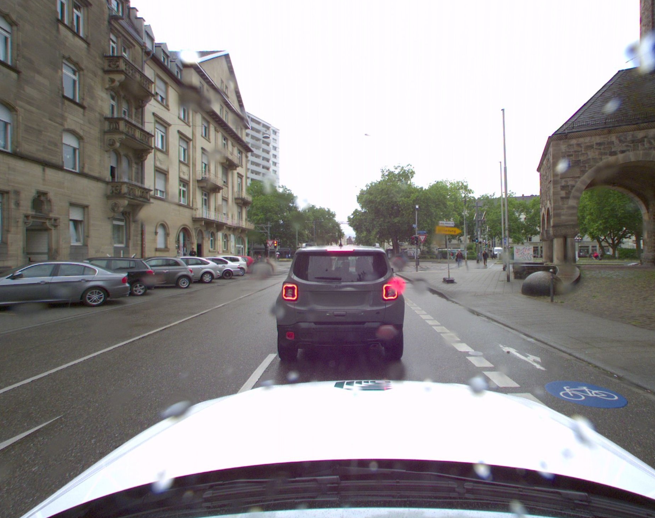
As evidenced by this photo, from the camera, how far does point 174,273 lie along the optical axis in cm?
1726

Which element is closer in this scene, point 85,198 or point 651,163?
point 651,163

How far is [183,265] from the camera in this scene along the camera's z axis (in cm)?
1760

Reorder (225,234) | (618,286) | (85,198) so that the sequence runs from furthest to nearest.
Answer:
1. (225,234)
2. (85,198)
3. (618,286)

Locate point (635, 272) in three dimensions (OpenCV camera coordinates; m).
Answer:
(12.67, 0.55, 13.02)

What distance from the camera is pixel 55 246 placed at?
17856mm

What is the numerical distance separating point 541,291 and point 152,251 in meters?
24.6

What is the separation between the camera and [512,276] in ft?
57.8

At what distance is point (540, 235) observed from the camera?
2099 cm

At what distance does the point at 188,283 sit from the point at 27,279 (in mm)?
7216

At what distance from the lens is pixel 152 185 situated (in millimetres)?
25768

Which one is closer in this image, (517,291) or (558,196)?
(517,291)

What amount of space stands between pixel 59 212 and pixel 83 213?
170 cm

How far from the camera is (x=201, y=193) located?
33555 millimetres

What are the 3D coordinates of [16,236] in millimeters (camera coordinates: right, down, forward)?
(-13051, -964, 15815)

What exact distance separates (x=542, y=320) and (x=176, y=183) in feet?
93.9

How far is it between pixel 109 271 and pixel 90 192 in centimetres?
1061

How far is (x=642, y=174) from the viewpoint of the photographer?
52.4ft

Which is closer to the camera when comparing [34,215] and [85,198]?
[34,215]

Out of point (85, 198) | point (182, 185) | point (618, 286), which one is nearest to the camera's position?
point (618, 286)

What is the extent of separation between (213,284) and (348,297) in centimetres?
1663

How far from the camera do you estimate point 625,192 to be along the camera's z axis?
746 inches

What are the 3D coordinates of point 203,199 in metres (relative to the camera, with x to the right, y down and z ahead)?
(-11.92, -5.74, 34.69)
